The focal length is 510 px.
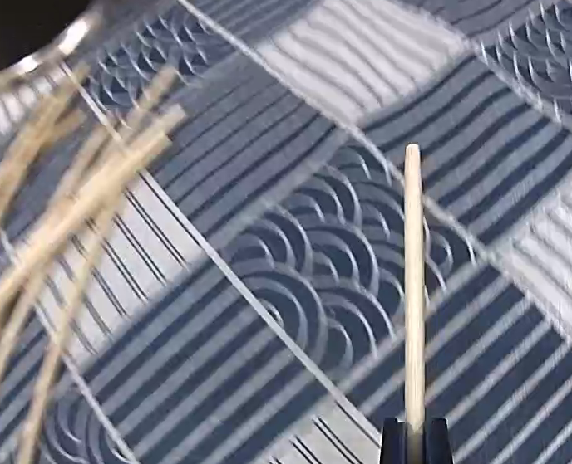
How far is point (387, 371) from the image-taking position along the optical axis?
0.160m

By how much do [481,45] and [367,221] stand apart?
0.103 meters

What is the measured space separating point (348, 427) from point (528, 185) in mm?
111

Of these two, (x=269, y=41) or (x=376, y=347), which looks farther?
(x=269, y=41)

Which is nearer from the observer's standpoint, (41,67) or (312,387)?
(312,387)

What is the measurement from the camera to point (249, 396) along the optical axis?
0.167 meters

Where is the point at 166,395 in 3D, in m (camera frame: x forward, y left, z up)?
(0.174, 0.045, -0.056)

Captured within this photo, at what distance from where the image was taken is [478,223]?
17.5cm

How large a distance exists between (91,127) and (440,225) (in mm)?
172

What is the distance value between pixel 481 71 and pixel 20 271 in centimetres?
22.2

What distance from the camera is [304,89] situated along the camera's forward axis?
0.714 ft

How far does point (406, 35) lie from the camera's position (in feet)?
0.722

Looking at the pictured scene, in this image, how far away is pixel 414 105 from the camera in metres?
0.202

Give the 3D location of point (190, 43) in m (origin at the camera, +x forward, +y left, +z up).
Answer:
(0.247, 0.052, 0.096)

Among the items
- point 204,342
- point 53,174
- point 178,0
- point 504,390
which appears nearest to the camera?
point 504,390

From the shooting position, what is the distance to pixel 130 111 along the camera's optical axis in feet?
0.775

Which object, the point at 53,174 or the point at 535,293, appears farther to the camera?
the point at 53,174

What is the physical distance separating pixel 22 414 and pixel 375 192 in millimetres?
170

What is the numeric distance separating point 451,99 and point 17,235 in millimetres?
205

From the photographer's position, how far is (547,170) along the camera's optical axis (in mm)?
179

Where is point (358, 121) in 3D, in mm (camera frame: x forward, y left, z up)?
(204, -28, 45)

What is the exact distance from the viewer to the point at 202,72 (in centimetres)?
23.6

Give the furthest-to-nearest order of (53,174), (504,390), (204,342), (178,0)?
(178,0) → (53,174) → (204,342) → (504,390)
